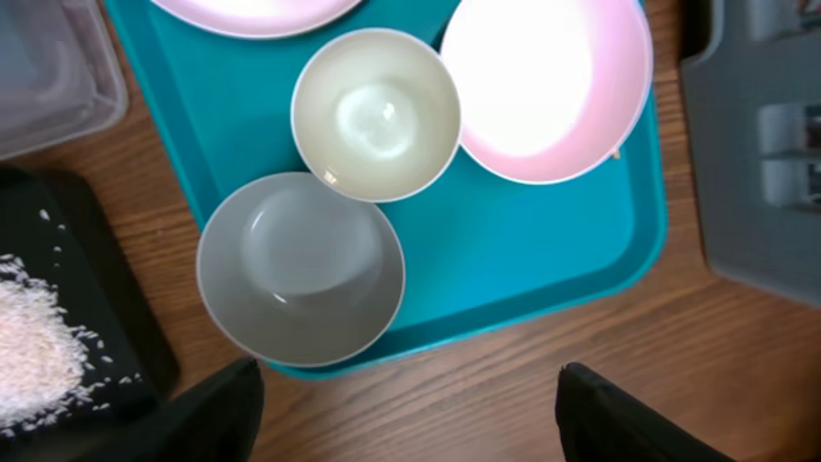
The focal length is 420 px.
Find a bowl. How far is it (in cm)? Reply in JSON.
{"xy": [300, 261], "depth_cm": 28.5}
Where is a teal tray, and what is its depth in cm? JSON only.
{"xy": [522, 250], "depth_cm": 30.0}
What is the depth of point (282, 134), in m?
0.267
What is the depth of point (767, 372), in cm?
34.9
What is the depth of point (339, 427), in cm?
32.9
